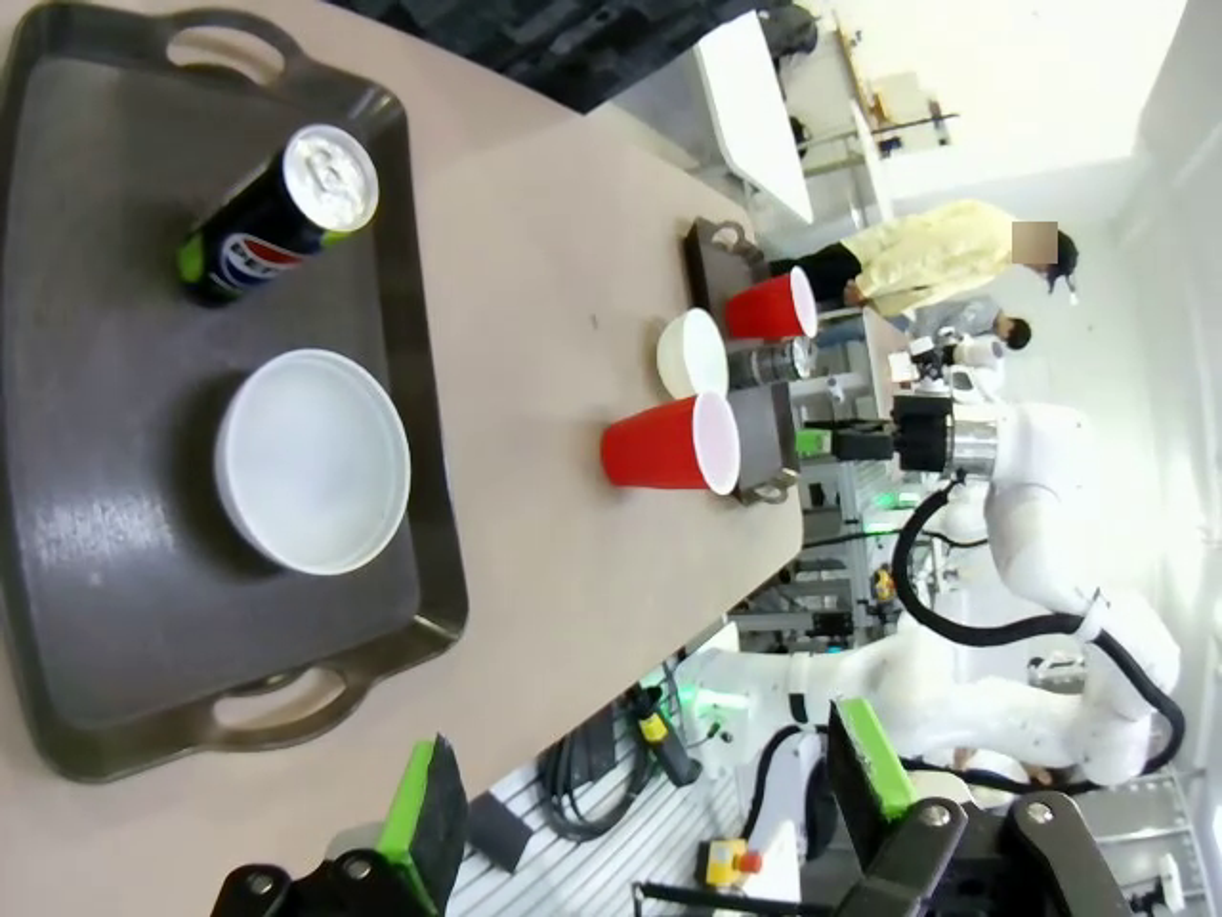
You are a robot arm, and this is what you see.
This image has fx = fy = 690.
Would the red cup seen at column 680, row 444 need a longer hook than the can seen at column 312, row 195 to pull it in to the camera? yes
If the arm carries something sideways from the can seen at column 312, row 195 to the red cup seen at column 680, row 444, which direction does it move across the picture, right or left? right
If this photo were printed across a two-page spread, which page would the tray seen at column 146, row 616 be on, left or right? left
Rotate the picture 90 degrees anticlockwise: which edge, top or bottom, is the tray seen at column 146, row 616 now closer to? bottom
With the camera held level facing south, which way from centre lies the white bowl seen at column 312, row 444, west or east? east
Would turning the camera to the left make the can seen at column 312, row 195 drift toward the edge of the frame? no
